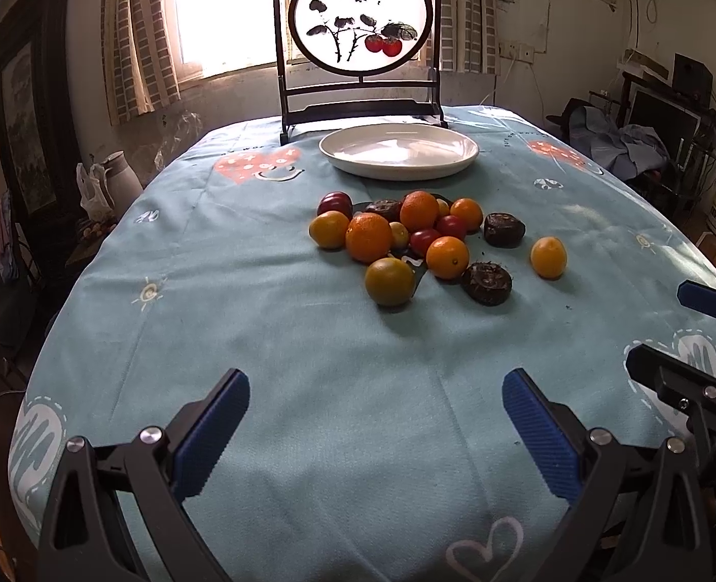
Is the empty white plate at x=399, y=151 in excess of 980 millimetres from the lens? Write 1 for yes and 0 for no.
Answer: 0
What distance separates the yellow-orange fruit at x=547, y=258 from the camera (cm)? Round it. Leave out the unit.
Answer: 25
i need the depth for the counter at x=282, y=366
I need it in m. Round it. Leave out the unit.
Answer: 0.21
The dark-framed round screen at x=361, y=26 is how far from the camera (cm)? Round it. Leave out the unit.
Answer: 48
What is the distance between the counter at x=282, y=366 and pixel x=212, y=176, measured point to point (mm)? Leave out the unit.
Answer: 380
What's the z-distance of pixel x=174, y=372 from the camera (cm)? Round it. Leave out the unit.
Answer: 21
